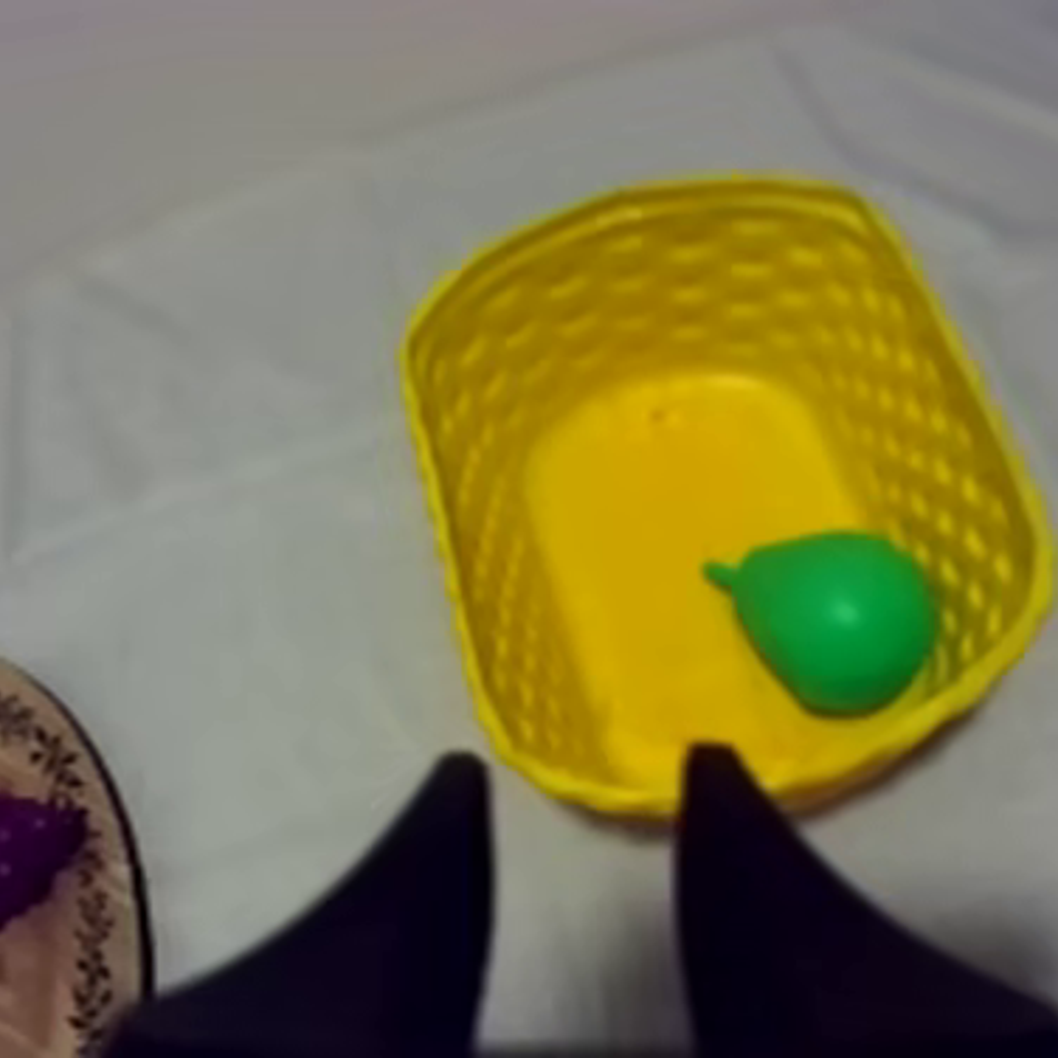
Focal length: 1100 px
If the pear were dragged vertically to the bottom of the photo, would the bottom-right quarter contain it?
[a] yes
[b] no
a

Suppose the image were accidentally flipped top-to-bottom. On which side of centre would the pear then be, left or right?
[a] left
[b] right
b

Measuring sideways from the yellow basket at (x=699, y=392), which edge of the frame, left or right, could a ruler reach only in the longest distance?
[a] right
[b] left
b

